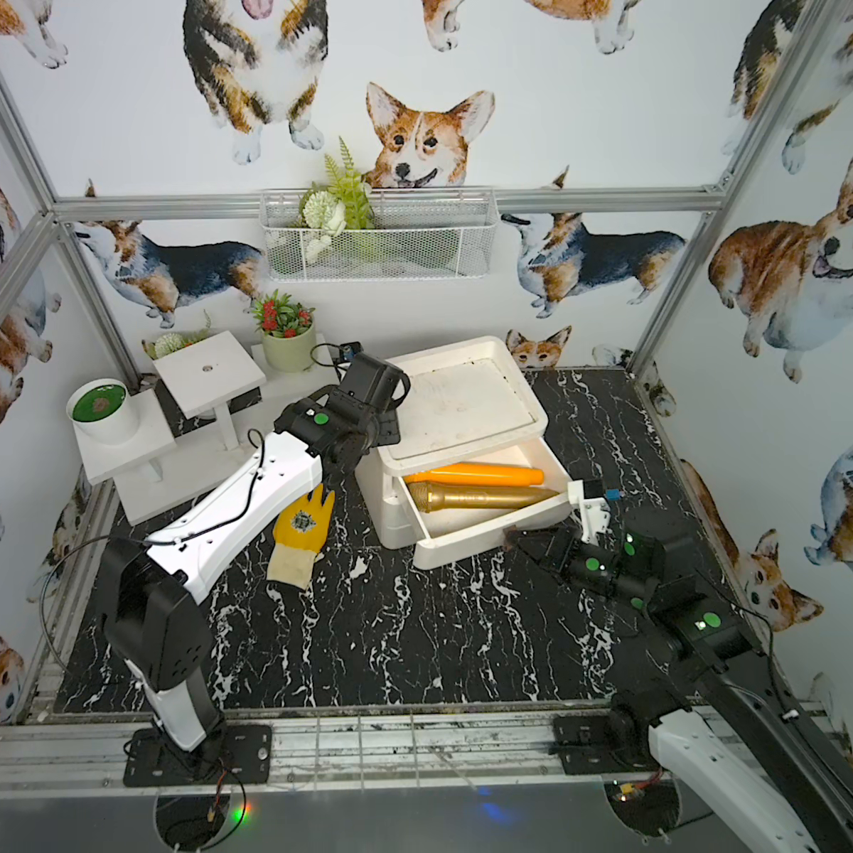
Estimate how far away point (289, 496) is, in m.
0.538
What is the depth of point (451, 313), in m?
1.170
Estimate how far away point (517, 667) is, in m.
0.832
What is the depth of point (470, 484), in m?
0.829
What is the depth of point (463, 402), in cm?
86.0
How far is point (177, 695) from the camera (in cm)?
54.9
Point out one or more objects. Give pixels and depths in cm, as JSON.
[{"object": "white cup green inside", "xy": [104, 409], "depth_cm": 86.9}, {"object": "small white flower plant", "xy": [166, 343], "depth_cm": 106.9}, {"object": "green fern plant", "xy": [344, 201], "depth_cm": 82.5}, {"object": "white stepped display shelf", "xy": [145, 470], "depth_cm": 100.5}]
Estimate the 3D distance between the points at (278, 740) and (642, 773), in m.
0.511
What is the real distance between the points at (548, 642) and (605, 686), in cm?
9.8
